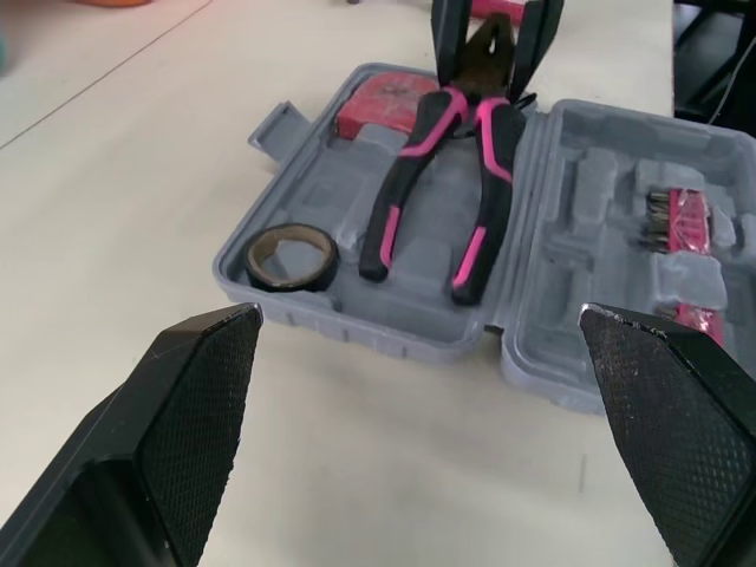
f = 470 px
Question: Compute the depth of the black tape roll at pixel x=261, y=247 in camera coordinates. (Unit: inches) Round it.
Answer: 9 inches

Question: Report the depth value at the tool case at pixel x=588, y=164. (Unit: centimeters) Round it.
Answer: 25 centimeters

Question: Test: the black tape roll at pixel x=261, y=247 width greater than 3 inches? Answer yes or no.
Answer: No

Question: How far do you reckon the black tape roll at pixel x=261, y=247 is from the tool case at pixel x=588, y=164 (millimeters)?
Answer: 180 millimeters

